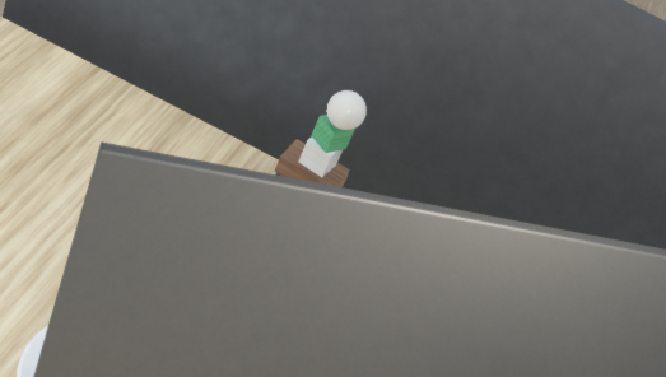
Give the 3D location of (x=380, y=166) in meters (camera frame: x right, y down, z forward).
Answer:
(0.062, -0.029, 1.591)

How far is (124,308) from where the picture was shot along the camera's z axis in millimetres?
680

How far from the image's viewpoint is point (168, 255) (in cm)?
65.6

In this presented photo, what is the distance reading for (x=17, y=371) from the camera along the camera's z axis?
1.038 metres

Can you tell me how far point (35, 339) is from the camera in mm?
1039

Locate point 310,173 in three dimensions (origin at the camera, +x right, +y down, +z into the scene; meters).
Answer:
(-0.024, -0.015, 1.247)

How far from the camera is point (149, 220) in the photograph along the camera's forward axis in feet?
2.091

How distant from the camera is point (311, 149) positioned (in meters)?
1.240

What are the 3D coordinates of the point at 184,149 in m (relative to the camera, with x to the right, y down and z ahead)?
(-0.163, -0.043, 1.326)

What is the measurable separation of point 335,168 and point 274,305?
0.585m

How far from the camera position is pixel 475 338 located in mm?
729

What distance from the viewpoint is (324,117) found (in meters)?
1.228

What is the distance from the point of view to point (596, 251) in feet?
2.258

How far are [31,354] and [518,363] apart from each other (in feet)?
1.523
